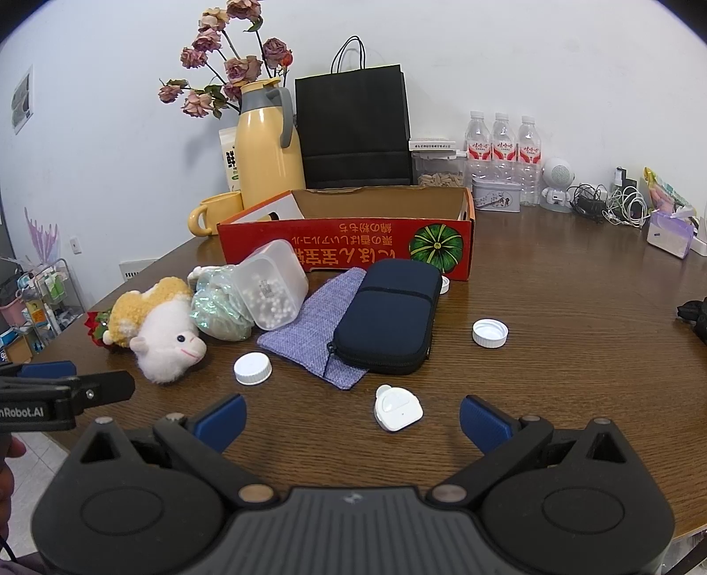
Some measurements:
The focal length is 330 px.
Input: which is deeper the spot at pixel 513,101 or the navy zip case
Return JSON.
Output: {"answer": "spot at pixel 513,101"}
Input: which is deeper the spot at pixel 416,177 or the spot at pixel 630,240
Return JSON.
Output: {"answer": "spot at pixel 416,177"}
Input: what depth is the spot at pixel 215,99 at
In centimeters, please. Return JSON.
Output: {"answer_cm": 60.2}
